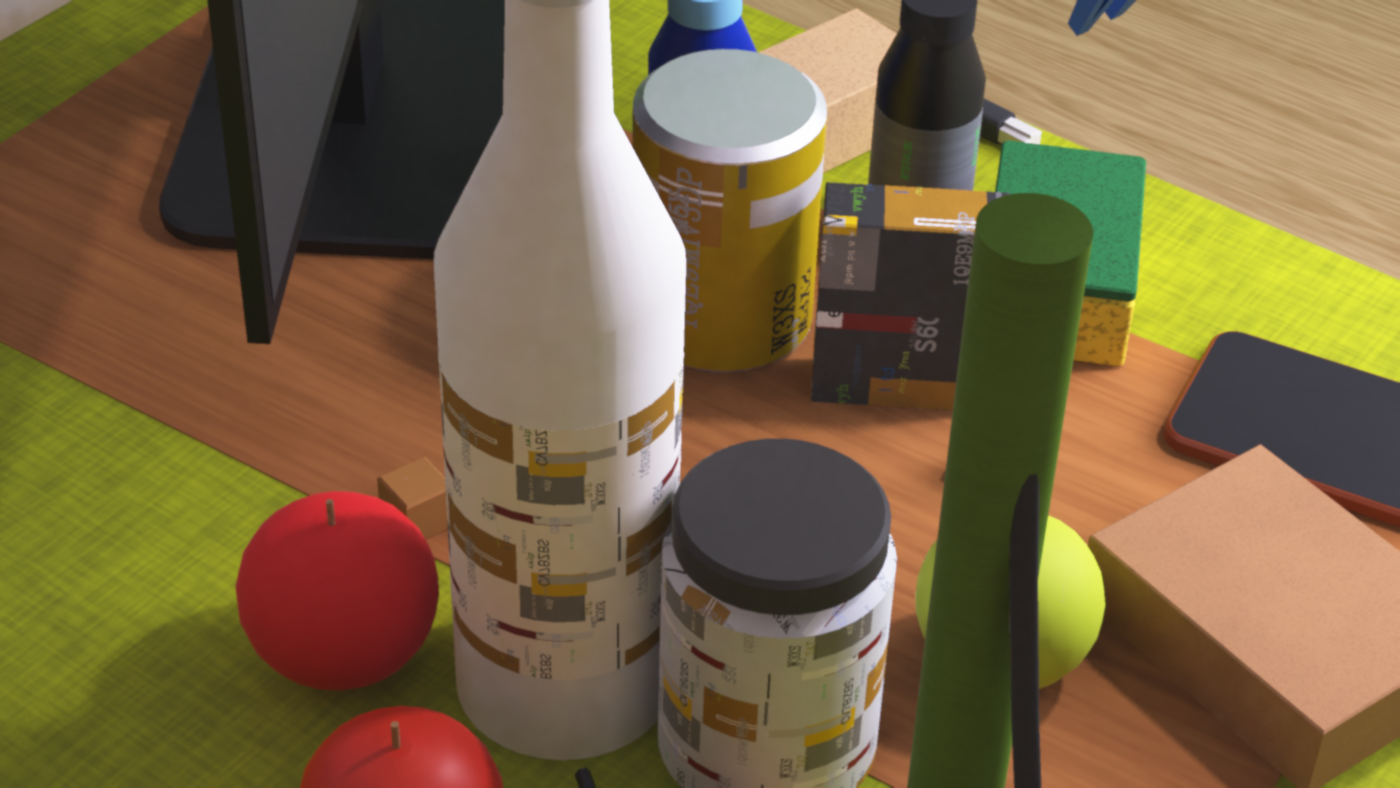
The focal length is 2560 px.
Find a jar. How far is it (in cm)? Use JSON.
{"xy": [774, 619], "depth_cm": 78.5}
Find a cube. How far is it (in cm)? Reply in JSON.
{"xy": [417, 495], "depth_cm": 93.4}
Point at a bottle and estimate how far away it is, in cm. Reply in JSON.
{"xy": [929, 99], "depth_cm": 101.8}
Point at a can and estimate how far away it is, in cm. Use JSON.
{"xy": [737, 198], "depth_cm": 96.0}
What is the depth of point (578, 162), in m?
0.731
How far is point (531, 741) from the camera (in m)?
0.863
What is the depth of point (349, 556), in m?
0.852
